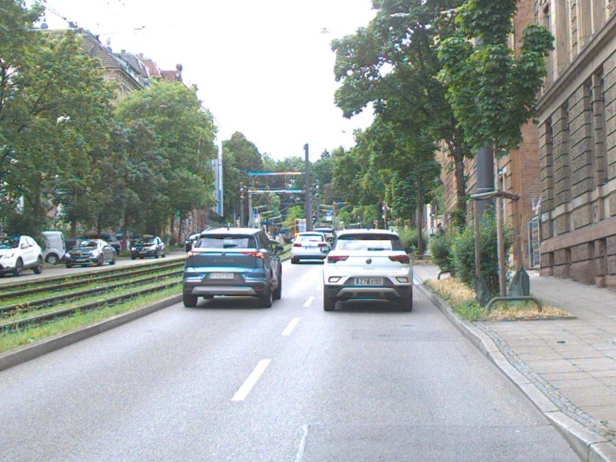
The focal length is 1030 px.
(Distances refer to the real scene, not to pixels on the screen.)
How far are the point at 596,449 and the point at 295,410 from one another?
283cm

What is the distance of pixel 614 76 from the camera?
69.2 ft

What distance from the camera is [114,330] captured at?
16001 mm

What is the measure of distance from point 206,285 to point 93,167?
39914 mm

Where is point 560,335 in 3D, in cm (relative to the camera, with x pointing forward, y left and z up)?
(1354, -337, -133)

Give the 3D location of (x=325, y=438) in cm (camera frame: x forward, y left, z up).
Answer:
(776, -13, -149)

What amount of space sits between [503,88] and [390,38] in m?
8.58

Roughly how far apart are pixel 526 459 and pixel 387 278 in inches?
460

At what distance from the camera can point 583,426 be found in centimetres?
778

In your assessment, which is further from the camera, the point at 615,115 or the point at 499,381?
the point at 615,115

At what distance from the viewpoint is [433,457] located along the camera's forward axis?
286 inches

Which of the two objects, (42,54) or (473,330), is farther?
(42,54)

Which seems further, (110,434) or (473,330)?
(473,330)

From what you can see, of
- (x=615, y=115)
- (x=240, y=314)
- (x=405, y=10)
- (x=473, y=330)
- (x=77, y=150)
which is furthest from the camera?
(x=77, y=150)

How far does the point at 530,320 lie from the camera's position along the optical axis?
15.6 m

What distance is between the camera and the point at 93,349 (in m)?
13.6

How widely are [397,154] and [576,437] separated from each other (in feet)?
118

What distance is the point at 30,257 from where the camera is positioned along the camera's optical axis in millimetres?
43586

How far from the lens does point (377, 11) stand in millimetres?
26365

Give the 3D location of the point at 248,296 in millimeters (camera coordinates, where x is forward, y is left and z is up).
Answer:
(20222, 1155, -1225)

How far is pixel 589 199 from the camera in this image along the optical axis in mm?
23843

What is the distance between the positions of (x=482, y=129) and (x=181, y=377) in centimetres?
860

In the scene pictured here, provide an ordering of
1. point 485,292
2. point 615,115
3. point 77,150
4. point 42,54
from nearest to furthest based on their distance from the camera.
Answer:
point 485,292
point 615,115
point 42,54
point 77,150
